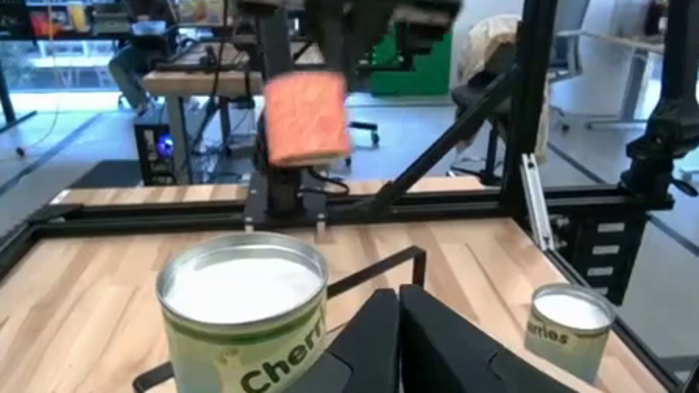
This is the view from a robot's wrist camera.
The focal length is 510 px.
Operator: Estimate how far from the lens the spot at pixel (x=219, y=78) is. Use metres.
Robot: about 2.031 metres
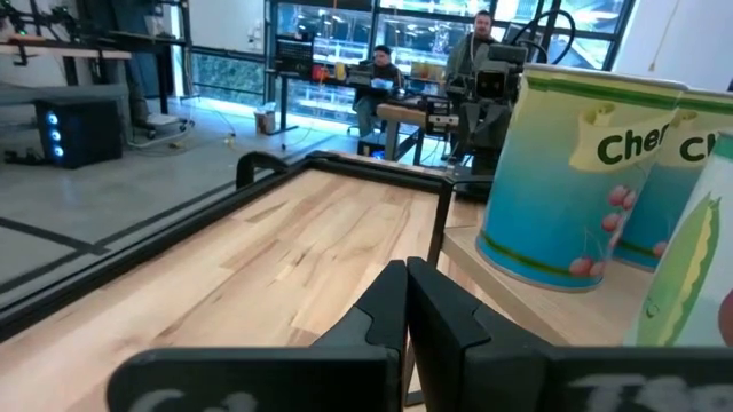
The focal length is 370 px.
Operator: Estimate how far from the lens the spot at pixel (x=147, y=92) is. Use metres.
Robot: about 4.138 metres
